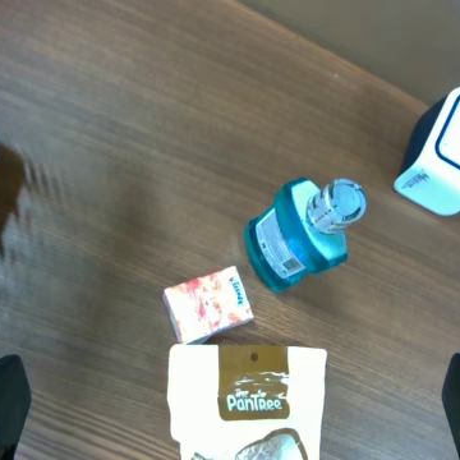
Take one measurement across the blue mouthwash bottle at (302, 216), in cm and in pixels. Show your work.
Real size ≈ 7.1 cm
Opposite edges: (287, 184), (326, 268)
Apparent size = √((326 - 287)² + (268 - 184)²) = 93 px
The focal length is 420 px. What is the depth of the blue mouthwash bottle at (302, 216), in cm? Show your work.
Depth = focal length × real size / apparent size = 420 × 7.1 / 93 = 32.1 cm
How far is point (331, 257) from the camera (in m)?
0.312
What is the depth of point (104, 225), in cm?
40.7
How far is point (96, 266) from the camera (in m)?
0.393
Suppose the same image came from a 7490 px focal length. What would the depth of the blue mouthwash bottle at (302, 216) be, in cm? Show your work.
Depth = focal length × real size / apparent size = 7490 × 7.1 / 93 = 571.8 cm
